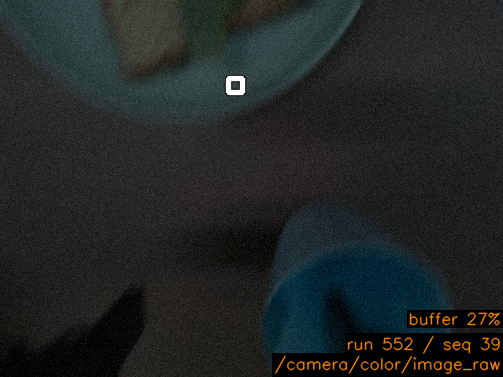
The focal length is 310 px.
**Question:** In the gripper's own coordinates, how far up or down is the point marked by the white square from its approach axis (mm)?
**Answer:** up: 120 mm

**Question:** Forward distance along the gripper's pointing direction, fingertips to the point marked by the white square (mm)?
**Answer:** 15 mm

